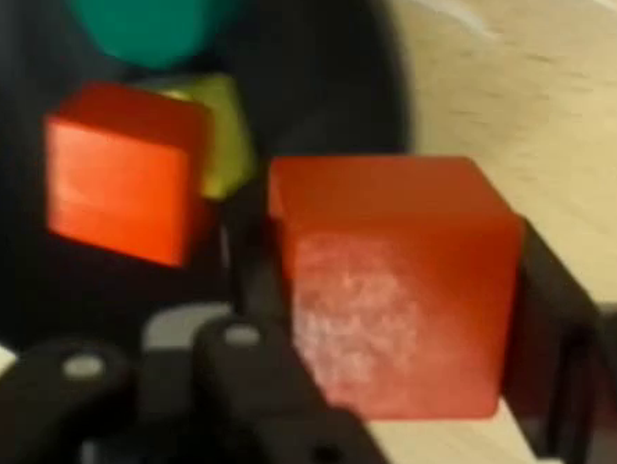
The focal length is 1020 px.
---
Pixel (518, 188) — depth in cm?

31.0 cm.

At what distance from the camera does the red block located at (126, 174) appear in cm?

25.8 cm.

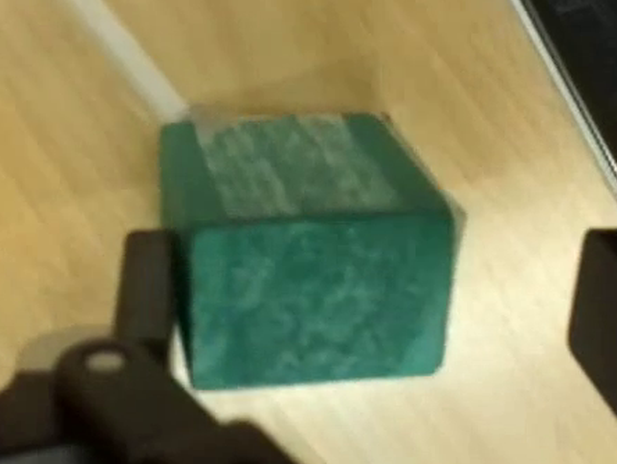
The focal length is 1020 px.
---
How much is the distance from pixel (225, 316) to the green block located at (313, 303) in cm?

1.3 cm.

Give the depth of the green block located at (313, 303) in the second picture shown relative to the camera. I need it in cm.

14.7 cm.

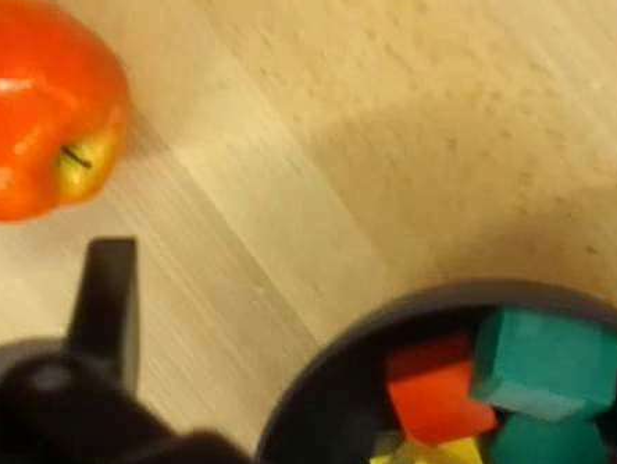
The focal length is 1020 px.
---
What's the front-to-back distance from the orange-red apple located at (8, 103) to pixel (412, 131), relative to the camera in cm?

5.3 cm.

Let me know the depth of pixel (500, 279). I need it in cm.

38.4 cm.

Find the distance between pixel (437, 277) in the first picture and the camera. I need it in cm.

15.7 cm.

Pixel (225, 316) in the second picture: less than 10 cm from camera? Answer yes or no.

No.

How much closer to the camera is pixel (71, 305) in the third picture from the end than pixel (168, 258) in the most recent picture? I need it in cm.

7.5 cm.

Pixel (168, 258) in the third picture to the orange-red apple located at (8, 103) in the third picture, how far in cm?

10.5 cm.

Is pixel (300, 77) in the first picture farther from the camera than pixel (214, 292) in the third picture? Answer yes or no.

No.

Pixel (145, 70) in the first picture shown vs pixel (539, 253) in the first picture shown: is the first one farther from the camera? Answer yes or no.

Yes.

